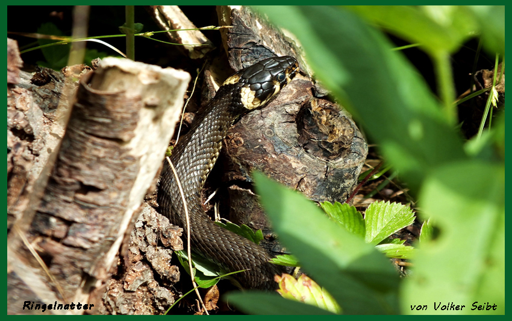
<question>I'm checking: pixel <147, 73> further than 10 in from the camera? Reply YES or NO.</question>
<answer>NO</answer>
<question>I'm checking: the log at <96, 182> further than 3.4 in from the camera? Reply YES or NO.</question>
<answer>YES</answer>
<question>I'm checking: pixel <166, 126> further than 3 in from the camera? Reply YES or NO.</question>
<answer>YES</answer>
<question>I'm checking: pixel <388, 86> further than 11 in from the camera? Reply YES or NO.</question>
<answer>NO</answer>
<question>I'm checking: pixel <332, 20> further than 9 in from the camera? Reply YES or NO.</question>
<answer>NO</answer>
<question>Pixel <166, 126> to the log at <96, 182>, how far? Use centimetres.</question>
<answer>3.0 cm</answer>
